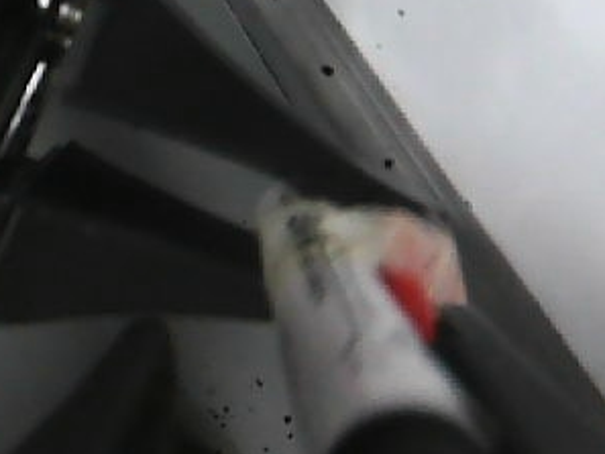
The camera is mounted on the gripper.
**Question:** Would the spot at column 127, row 212 be more than 0.08 m from the camera in this shot?
[A] No
[B] Yes
**Answer:** B

**Question:** How far does the camera sit from the spot at column 388, row 247?
[A] 0.215 m
[B] 0.330 m
[C] 0.140 m
**Answer:** C

**Question:** From the spot at column 62, row 3, how far is the spot at column 591, row 251?
[A] 0.214 m
[B] 0.133 m
**Answer:** B

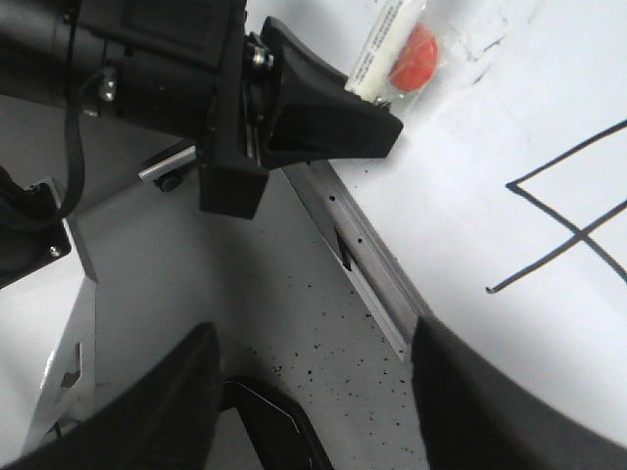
**Question:** Would the spot at column 456, row 103 be more than 0.1 m from the camera in this shot?
[A] No
[B] Yes
**Answer:** B

**Question:** How far does the camera sit from the spot at column 250, row 58?
[A] 0.112 m
[B] 0.337 m
[C] 0.194 m
**Answer:** C

**Question:** From the spot at column 456, row 103, how far is the spot at column 172, row 336?
[A] 2.094 m
[B] 0.642 m
[C] 1.159 m
**Answer:** C

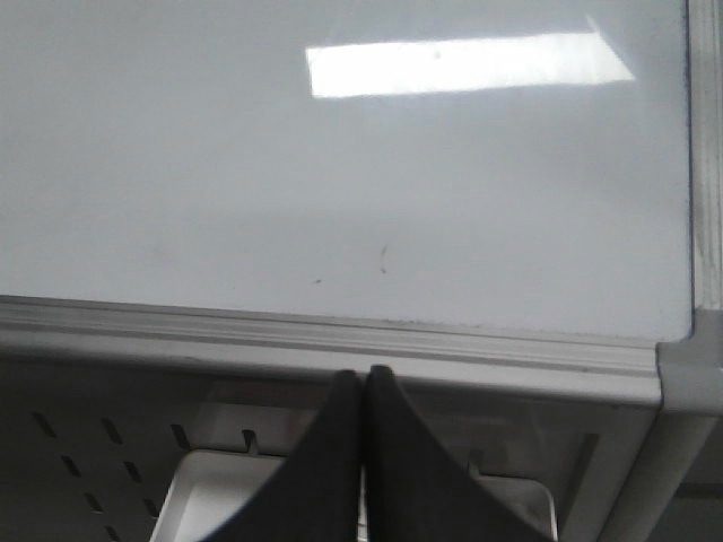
**Question:** Would the spot at column 252, row 116 be more than 0.1 m from the camera in this shot?
[A] No
[B] Yes
**Answer:** B

**Question:** How far does the camera sit from the spot at column 209, row 221?
[A] 0.316 m
[B] 0.195 m
**Answer:** B

**Question:** From the spot at column 550, row 267, how far is the spot at column 209, row 221?
[A] 0.041 m
[B] 0.069 m
[C] 0.024 m
[D] 0.117 m
**Answer:** D

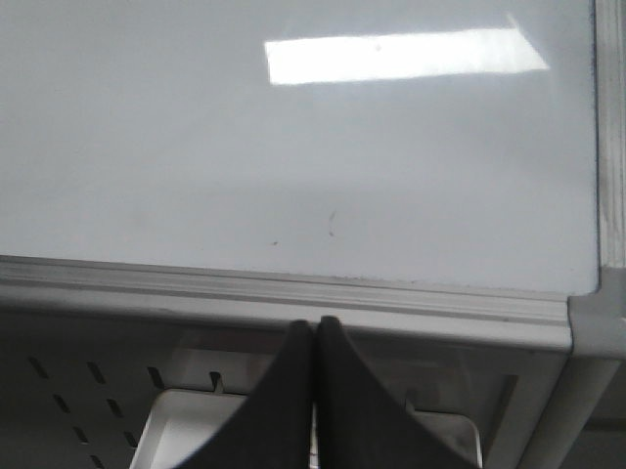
**Question:** Would the spot at column 70, row 150 be more than 0.1 m from the camera in this shot?
[A] Yes
[B] No
**Answer:** A

**Question:** How far does the camera sit from the spot at column 187, row 76?
[A] 0.202 m
[B] 0.420 m
**Answer:** A

**Question:** From the spot at column 187, row 76, how far is the spot at column 162, row 134?
[A] 0.087 m
[B] 0.048 m
[C] 0.158 m
[D] 0.027 m
**Answer:** D

